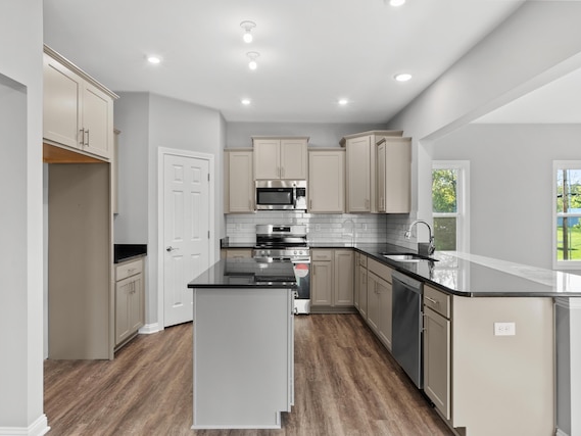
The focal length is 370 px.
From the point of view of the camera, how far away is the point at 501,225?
5.27m

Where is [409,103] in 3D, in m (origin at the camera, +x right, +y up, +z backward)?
(1.47, 1.41, -4.58)

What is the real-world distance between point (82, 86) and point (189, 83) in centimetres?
123

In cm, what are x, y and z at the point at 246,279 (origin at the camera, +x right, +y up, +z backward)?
(-28, -39, -234)

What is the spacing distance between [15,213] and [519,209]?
18.9 feet

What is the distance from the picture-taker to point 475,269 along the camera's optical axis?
2802 millimetres

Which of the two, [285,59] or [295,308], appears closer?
[285,59]

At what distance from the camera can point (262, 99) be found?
444 cm

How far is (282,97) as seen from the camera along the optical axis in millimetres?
4370

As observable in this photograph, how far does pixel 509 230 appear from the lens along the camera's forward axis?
5260 millimetres

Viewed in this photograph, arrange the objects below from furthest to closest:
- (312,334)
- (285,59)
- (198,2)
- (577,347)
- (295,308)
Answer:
(295,308)
(312,334)
(285,59)
(198,2)
(577,347)

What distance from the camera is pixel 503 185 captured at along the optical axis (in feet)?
17.3

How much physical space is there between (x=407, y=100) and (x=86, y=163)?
11.9 ft

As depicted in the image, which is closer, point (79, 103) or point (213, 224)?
point (79, 103)

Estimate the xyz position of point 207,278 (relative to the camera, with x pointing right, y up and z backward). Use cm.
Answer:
(-54, -39, -237)

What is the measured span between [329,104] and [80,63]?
2765 mm

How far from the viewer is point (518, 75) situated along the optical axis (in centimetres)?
248

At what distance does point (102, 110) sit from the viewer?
124 inches

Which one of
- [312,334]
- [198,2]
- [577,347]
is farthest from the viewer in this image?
[312,334]

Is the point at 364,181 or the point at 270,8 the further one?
the point at 364,181

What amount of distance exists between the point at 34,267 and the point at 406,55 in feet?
10.6

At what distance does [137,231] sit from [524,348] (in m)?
3.73

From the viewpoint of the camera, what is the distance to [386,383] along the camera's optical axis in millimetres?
2924
